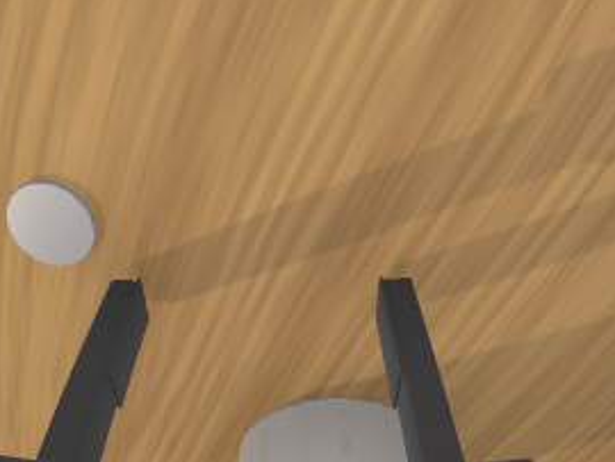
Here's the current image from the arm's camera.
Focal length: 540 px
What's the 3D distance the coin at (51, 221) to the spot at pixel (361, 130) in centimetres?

It comes to 8.1 centimetres.

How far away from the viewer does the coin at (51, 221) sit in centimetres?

The camera is 12.9 centimetres from the coin at (51, 221).

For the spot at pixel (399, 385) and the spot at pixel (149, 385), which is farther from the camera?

The spot at pixel (149, 385) is more distant.

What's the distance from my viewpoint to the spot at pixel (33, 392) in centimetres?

I'd estimate 16.9 centimetres.

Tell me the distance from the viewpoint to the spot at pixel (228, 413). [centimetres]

17.3 centimetres, roughly.

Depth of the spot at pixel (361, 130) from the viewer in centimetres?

It's 11.9 centimetres away.

